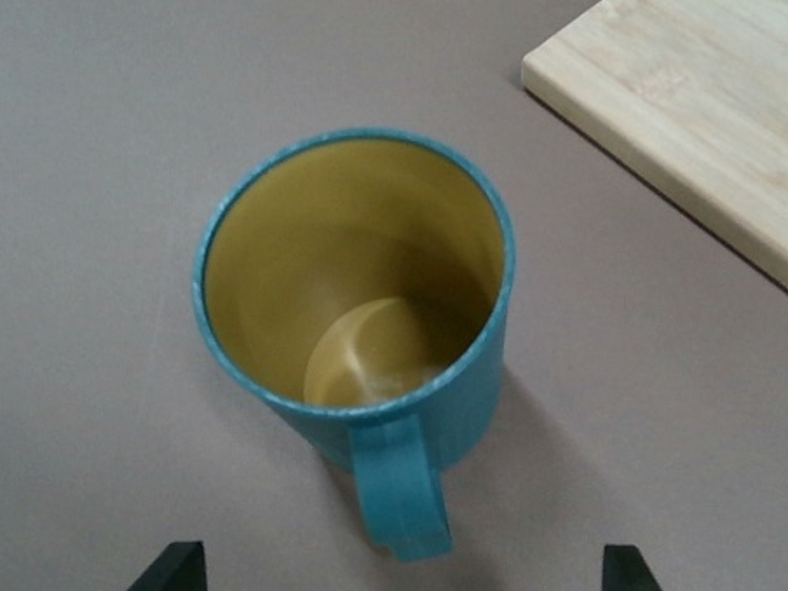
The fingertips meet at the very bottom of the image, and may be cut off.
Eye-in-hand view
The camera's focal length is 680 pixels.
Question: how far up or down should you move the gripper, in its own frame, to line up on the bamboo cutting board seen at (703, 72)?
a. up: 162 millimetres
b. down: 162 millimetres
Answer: a

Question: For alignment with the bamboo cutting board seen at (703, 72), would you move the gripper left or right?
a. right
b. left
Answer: a

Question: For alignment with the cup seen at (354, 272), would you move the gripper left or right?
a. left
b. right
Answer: a

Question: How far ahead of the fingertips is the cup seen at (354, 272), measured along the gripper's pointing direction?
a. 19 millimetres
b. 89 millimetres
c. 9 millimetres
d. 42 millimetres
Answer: b

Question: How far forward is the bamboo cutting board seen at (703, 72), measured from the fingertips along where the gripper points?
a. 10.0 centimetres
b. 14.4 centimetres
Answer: b

